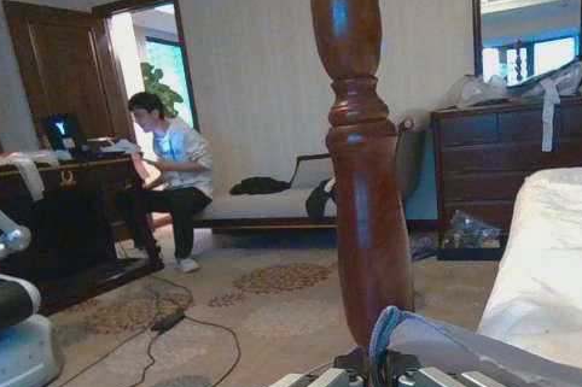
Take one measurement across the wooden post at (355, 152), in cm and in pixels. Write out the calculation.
True span ≈ 7.9 cm
Endpoints: (330, 155), (394, 148)
Span in pixels = sqrt((394 - 330)^2 + (155 - 148)^2) = 64 px
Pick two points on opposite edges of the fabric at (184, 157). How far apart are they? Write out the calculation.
True span ≈ 34.3 cm
Endpoints: (160, 159), (211, 156)
Span in pixels = sqrt((211 - 160)^2 + (159 - 156)^2) = 51 px
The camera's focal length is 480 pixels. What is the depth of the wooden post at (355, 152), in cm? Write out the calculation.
Distance from the camera = focal length * true span / span in pixels = 480 * 7.9 / 64 = 59.2 cm
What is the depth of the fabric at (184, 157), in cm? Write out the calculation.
Distance from the camera = focal length * true span / span in pixels = 480 * 34.3 / 51 = 322.8 cm
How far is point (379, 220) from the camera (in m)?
0.597
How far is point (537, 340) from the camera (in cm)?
45.4
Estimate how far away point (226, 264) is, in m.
3.272
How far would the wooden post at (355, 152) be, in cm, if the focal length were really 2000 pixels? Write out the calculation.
Distance from the camera = focal length * true span / span in pixels = 2000 * 7.9 / 64 = 246.9 cm
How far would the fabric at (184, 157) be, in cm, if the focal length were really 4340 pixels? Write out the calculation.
Distance from the camera = focal length * true span / span in pixels = 4340 * 34.3 / 51 = 2918.9 cm
